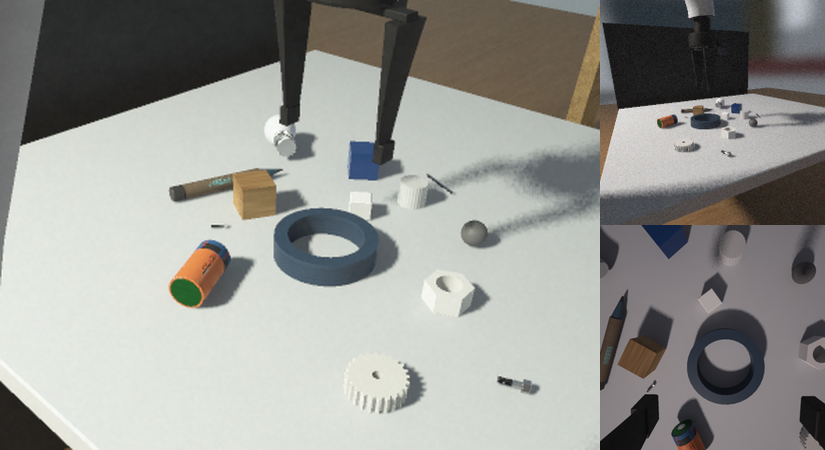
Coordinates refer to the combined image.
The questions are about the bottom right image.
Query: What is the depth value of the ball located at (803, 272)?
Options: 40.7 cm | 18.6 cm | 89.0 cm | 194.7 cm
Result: 18.6 cm
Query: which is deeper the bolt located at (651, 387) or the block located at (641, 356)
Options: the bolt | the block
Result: the bolt
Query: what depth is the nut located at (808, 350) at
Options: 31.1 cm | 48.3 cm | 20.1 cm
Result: 20.1 cm
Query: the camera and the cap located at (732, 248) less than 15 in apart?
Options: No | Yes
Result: Yes
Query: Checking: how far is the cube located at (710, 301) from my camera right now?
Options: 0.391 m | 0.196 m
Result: 0.196 m
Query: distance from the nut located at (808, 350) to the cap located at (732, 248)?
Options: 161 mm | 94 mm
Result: 161 mm
